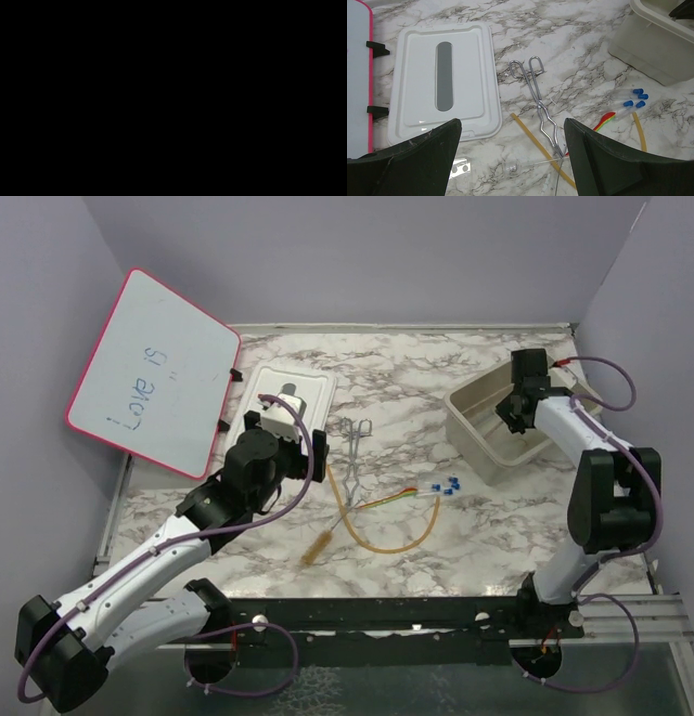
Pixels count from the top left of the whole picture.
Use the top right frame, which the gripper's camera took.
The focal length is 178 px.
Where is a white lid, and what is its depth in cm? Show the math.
Pixel: (445, 81)
Endpoints: (393, 85), (497, 79)
Size in the image = sqrt((497 - 393)**2 + (85 - 79)**2) = 104 px
Physical size ~ 21.1 cm
Depth = focal length * physical size / size in the image = 178 * 21.1 / 104 = 36.1 cm
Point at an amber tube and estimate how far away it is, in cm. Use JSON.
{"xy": [538, 143], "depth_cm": 34.5}
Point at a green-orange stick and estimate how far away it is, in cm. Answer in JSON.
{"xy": [605, 120], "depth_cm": 36.8}
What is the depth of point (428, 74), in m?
0.373
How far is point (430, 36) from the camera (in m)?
0.414
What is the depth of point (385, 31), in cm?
42.7
